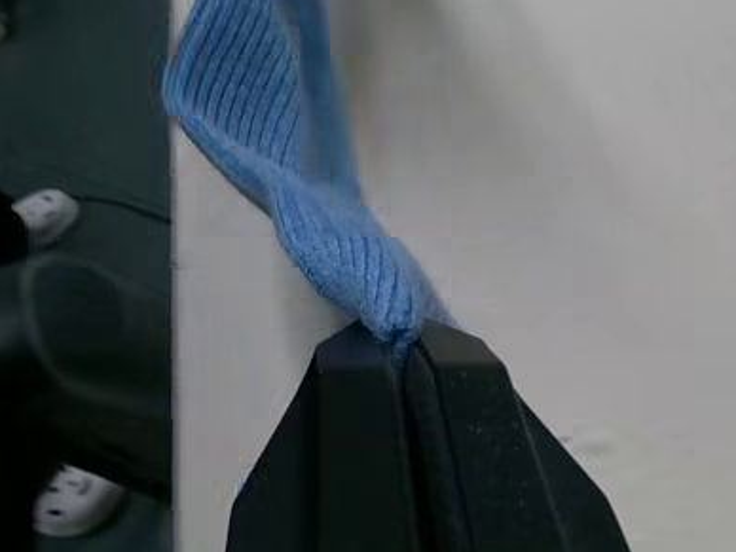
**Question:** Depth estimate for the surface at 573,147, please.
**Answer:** 22.9 centimetres

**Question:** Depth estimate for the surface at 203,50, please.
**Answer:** 14.1 centimetres

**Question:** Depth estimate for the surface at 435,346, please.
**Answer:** 8.1 centimetres

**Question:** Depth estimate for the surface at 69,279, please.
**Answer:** 38.1 centimetres

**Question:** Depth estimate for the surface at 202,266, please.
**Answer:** 22.3 centimetres

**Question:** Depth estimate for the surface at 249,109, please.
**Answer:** 14.9 centimetres

